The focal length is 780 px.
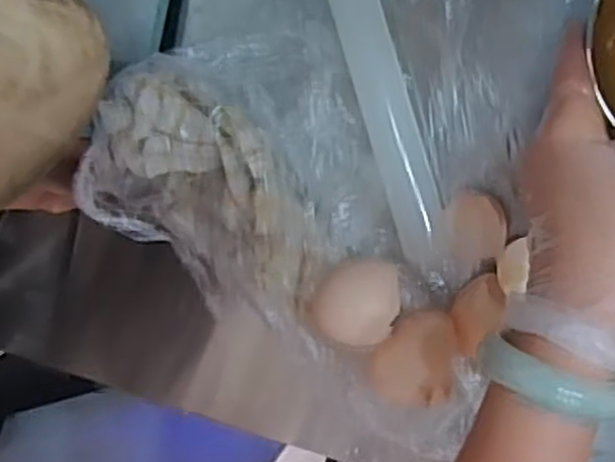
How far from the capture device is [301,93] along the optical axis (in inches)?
16.61

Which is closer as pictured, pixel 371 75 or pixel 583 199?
pixel 583 199

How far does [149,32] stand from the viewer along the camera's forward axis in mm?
436

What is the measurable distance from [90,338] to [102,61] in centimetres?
38.2

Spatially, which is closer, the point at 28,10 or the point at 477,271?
the point at 28,10

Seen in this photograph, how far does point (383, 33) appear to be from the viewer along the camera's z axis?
0.405 m

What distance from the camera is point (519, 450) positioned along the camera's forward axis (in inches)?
11.11

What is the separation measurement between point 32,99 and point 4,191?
37 millimetres

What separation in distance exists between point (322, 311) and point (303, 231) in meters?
0.046

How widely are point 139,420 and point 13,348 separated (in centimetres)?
18.9

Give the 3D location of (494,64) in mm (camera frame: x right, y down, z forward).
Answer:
(100, -89, 404)

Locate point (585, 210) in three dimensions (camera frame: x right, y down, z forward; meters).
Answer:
(0.107, -0.008, 0.289)

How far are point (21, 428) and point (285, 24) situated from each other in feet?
1.368

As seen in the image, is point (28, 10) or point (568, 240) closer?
point (28, 10)

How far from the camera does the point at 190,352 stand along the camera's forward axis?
2.201 ft

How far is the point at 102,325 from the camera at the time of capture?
62.0 cm

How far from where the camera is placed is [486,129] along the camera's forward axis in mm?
410

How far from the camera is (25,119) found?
0.245 meters

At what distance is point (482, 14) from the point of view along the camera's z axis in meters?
0.403

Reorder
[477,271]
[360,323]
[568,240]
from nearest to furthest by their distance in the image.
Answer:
[568,240] < [360,323] < [477,271]

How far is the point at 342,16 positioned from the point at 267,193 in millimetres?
102

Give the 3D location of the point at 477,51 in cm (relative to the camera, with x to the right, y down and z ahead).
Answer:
(9.1, -9.6, 40.6)

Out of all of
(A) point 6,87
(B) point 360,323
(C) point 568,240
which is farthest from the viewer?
(B) point 360,323
